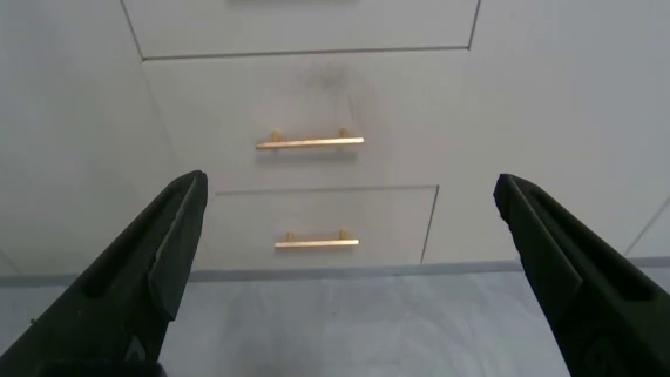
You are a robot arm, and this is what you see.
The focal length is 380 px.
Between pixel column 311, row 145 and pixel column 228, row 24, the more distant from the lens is pixel column 311, row 145.
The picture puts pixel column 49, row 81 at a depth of 48 centimeters.
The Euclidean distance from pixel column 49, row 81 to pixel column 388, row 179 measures 48 centimeters.
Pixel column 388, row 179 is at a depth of 61 centimeters.
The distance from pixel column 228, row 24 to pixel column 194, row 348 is 63 centimeters.
